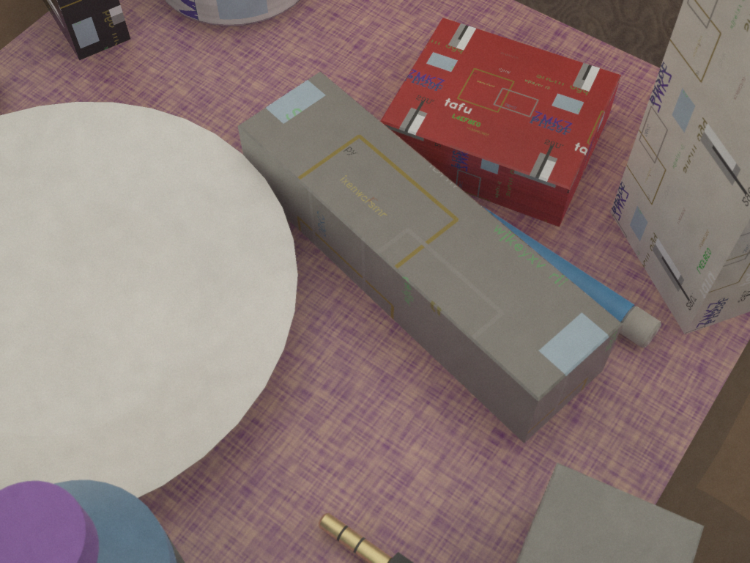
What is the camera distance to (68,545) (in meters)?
0.23

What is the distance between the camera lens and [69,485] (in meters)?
0.27

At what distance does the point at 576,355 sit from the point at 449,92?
0.14 metres

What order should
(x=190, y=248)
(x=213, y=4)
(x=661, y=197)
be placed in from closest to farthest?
1. (x=661, y=197)
2. (x=190, y=248)
3. (x=213, y=4)

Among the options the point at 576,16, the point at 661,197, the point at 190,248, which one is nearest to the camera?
the point at 661,197

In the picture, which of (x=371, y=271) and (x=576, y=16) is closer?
(x=371, y=271)

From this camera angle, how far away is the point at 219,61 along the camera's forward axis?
18.88 inches

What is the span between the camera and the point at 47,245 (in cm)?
41.8

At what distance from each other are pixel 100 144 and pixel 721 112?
0.864ft

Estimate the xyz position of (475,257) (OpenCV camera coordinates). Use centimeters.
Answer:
(3.9, -0.9, 37.0)

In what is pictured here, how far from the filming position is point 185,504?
0.36 metres

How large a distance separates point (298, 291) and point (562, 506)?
153 millimetres

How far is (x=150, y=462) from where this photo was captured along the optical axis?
351 millimetres

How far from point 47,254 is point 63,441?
0.293ft

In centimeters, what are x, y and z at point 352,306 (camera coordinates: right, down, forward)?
(-0.9, 1.0, 40.6)

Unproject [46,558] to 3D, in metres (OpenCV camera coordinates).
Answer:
(-0.079, 0.066, 0.231)

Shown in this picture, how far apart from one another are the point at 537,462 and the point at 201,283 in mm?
157

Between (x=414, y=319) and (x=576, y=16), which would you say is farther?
(x=576, y=16)

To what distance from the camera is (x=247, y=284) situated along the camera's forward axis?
0.40 meters

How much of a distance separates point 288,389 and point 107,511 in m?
0.13

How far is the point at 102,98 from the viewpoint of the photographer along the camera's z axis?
467 mm

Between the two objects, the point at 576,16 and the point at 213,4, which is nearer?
the point at 213,4

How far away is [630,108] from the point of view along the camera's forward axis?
46.2 cm
